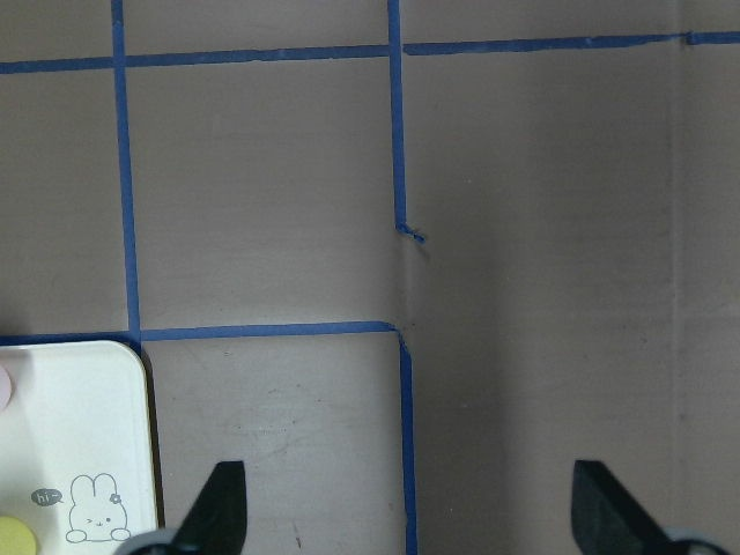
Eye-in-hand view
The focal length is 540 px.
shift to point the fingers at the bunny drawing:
left 264 mm / down 197 mm
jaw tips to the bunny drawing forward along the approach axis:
304 mm
